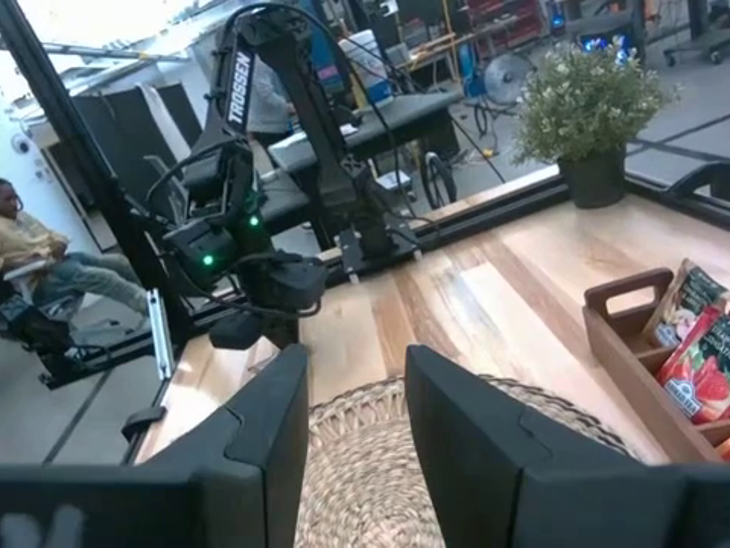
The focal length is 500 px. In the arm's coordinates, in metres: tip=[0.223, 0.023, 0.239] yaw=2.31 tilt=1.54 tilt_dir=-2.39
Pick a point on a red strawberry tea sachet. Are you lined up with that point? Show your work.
Red strawberry tea sachet: pixel (715, 367)
Where the gripper would land if it went straight down: below the image
Offset right in the image ≈ 0.195 m
Offset up in the image ≈ 0.177 m
Image right, in the arm's axes = (cos(yaw), sin(yaw)) = (cos(2.31), sin(2.31)) = (-0.674, 0.739)
Image up, in the arm's axes = (-sin(yaw), cos(yaw)) = (-0.739, -0.674)
Move = offset right * image right + offset up * image up = 0.195 * (-0.674, 0.739) + 0.177 * (-0.739, -0.674) = (-0.262, 0.025) m
New position = tip + move = (0.223, 0.023) + (-0.262, 0.025) = (-0.039, 0.048) m
Length of the move = sqrt((-0.262)^2 + 0.025^2) = 0.263 m
Lined up (within 0.02 m)? 0.263 >= 0.02, so no
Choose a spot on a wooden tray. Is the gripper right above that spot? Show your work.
Wooden tray: pixel (631, 360)
Where the gripper would land if it went straight down: below the image
Offset right in the image ≈ 0.168 m
Offset up in the image ≈ 0.223 m
Image right, in the arm's axes = (cos(yaw), sin(yaw)) = (cos(2.31), sin(2.31)) = (-0.674, 0.739)
Image up, in the arm's axes = (-sin(yaw), cos(yaw)) = (-0.739, -0.674)
Move = offset right * image right + offset up * image up = 0.168 * (-0.674, 0.739) + 0.223 * (-0.739, -0.674) = (-0.278, -0.026) m
New position = tip + move = (0.223, 0.023) + (-0.278, -0.026) = (-0.055, -0.003) m
Length of the move = sqrt((-0.278)^2 + (-0.026)^2) = 0.279 m
Lined up (within 0.02 m)? 0.279 >= 0.02, so no
